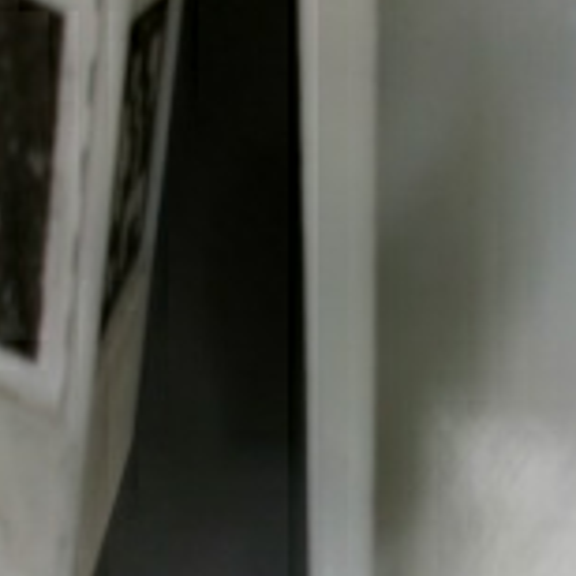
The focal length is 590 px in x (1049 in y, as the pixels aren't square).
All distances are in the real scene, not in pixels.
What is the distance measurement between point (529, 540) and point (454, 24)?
48 millimetres

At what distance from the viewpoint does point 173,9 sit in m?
0.078

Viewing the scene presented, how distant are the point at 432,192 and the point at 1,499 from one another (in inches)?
2.37

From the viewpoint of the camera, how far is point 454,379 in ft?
0.299

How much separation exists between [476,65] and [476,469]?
0.035 m

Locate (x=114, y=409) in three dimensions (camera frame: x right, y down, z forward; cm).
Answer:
(-2.2, 0.9, 7.6)

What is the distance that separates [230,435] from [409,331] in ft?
0.100

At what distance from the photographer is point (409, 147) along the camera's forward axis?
85 mm

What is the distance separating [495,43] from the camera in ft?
0.272

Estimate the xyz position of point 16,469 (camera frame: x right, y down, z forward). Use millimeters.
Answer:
(-28, 11, 62)

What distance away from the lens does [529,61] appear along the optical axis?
83 millimetres

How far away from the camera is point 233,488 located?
0.098 meters

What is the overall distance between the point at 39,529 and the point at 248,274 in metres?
0.038

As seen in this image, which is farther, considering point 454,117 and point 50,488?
point 454,117

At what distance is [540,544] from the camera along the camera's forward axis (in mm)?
95

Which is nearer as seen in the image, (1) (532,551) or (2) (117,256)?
(2) (117,256)

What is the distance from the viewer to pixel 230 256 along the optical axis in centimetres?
9.0

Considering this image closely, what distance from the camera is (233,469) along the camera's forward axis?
0.098m

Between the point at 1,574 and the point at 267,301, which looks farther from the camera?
the point at 267,301

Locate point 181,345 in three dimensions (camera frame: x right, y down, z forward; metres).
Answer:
(-0.017, 0.005, 0.093)
